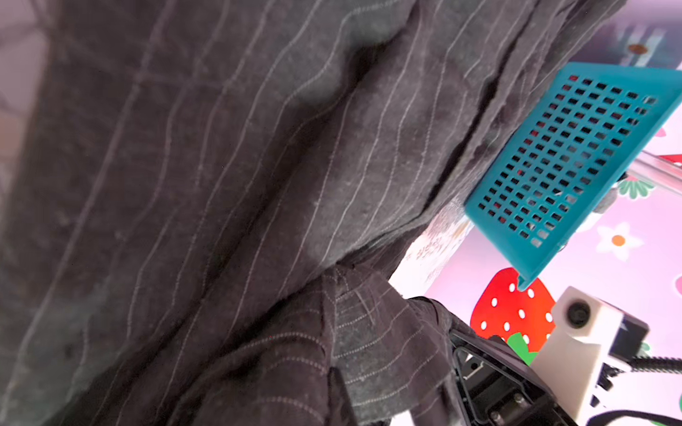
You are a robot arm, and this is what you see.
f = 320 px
The distance from the camera to the spot at (602, 186) is 31.7 cm.
Ranking the spot at (175, 398) and the spot at (676, 89) by depth, the farther comes out as the spot at (676, 89).
A string stretched from the spot at (602, 186) to the spot at (558, 371) would measure 18.5 cm.
